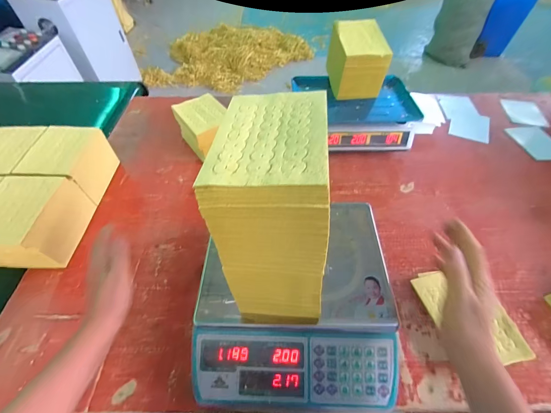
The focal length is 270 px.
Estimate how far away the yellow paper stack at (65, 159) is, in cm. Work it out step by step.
Edge pixels: (32, 145), (114, 174)
True size ≈ 21.3 cm
Apparent size = √((114 − 32)² + (174 − 145)²) = 87 px
Distance from the camera = focal length × true size ÷ apparent size = 270 × 21.3 ÷ 87 = 66.1 cm
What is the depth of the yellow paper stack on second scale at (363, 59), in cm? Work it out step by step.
Edge pixels: (359, 19), (359, 99)
True size ≈ 21.4 cm
Apparent size = 99 − 19 = 80 px
Distance from the camera = focal length × true size ÷ apparent size = 270 × 21.4 ÷ 80 = 72.2 cm
